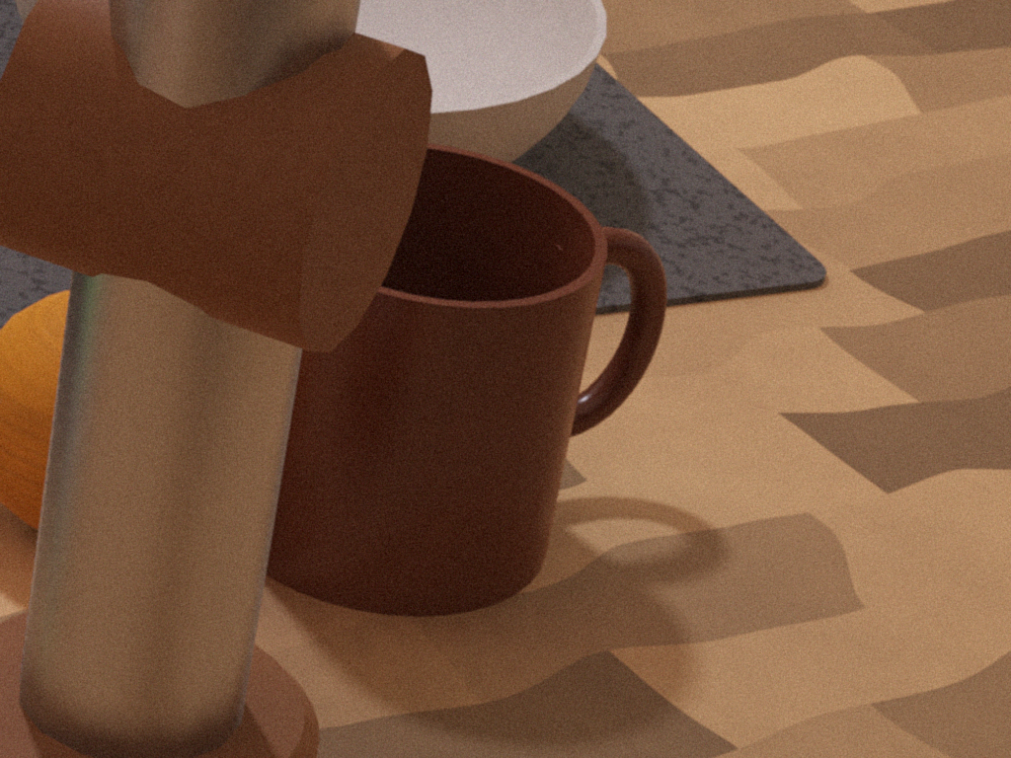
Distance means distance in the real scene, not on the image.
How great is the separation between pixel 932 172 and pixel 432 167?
0.301 meters

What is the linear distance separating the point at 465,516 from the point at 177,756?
14.6cm

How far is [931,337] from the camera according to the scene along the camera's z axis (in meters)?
1.199

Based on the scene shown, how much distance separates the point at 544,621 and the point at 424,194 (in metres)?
0.119

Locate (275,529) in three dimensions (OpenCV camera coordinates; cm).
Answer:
(-5.9, 3.9, 101.3)

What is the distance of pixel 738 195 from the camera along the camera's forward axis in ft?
4.119

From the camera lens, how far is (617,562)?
1.055m

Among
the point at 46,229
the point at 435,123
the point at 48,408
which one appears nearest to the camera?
the point at 46,229

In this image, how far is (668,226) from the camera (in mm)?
1228

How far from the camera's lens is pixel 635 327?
1.067 meters

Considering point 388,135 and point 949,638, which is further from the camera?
point 949,638

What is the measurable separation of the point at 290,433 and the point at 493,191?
0.309 feet

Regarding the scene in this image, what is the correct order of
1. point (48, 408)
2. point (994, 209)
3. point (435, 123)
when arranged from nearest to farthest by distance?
1. point (48, 408)
2. point (435, 123)
3. point (994, 209)

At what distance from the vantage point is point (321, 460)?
0.997 metres

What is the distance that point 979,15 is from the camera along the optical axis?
142.4 cm

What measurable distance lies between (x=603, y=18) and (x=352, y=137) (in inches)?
16.70

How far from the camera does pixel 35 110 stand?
807mm

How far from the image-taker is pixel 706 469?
1.106m

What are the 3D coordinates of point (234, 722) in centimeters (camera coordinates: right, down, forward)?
(-6.1, 7.8, 89.4)

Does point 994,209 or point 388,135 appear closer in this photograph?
point 388,135

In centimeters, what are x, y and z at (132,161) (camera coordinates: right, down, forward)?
(-7.6, -4.4, 80.3)

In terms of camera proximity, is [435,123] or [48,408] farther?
[435,123]

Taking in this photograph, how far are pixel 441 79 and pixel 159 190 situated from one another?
46.9 centimetres
